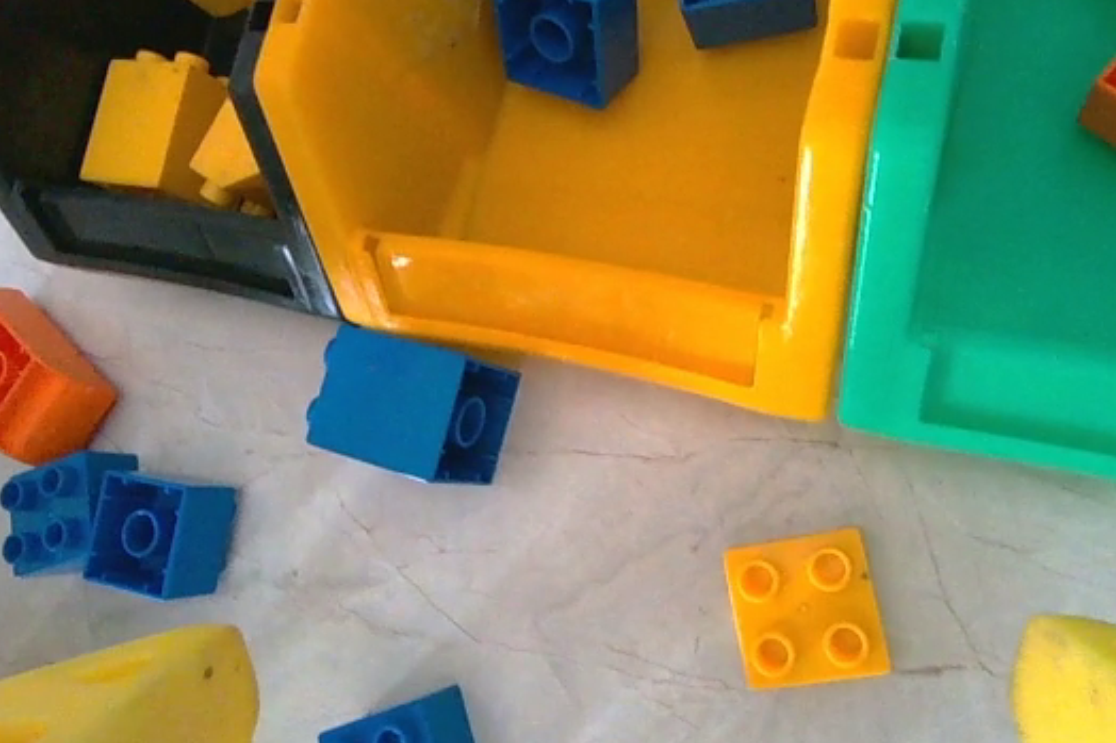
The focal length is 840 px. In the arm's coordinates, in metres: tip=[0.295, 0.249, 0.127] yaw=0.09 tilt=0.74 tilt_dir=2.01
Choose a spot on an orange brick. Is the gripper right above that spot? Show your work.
Orange brick: pixel (803, 601)
Going straight down, the gripper lands at: (763, 603)
Error right in the image ≈ 0.009 m
Error up in the image ≈ 0.000 m
Image right, in the arm's axes = (cos(yaw), sin(yaw)) = (cos(0.09), sin(0.09)) = (0.996, 0.090)
Image up, in the arm's axes = (-sin(yaw), cos(yaw)) = (-0.090, 0.996)
Move = error right × image right + error up × image up = 0.009 × (0.996, 0.090) + 0.000 × (-0.090, 0.996) = (0.009, 0.001) m
New position = tip + move = (0.295, 0.249) + (0.009, 0.001) = (0.304, 0.250) m
Length of the move = √(0.009² + 0.001²) = 0.009 m
Lined up (within 0.02 m)? 0.009 < 0.02, so yes
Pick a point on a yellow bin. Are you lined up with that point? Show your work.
Yellow bin: pixel (661, 239)
Going straight down, the gripper lands at: (763, 603)
Error right in the image ≈ -0.023 m
Error up in the image ≈ 0.090 m
Image right, in the arm's axes = (cos(yaw), sin(yaw)) = (cos(0.09), sin(0.09)) = (0.996, 0.090)
Image up, in the arm's axes = (-sin(yaw), cos(yaw)) = (-0.090, 0.996)
Move = error right × image right + error up × image up = -0.023 × (0.996, 0.090) + 0.090 × (-0.090, 0.996) = (-0.031, 0.088) m
New position = tip + move = (0.295, 0.249) + (-0.031, 0.088) = (0.264, 0.337) m
Length of the move = √((-0.031)² + 0.088²) = 0.093 m
Lined up (within 0.02 m)? 0.093 ≥ 0.02, so no
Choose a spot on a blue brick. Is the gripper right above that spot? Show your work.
Blue brick: pixel (567, 5)
Going straight down, the gripper lands at: (763, 603)
Error right in the image ≈ -0.038 m
Error up in the image ≈ 0.144 m
Image right, in the arm's axes = (cos(yaw), sin(yaw)) = (cos(0.09), sin(0.09)) = (0.996, 0.090)
Image up, in the arm's axes = (-sin(yaw), cos(yaw)) = (-0.090, 0.996)
Move = error right × image right + error up × image up = -0.038 × (0.996, 0.090) + 0.144 × (-0.090, 0.996) = (-0.051, 0.140) m
New position = tip + move = (0.295, 0.249) + (-0.051, 0.140) = (0.244, 0.389) m
Length of the move = √((-0.051)² + 0.140²) = 0.149 m
Lined up (within 0.02 m)? 0.149 ≥ 0.02, so no
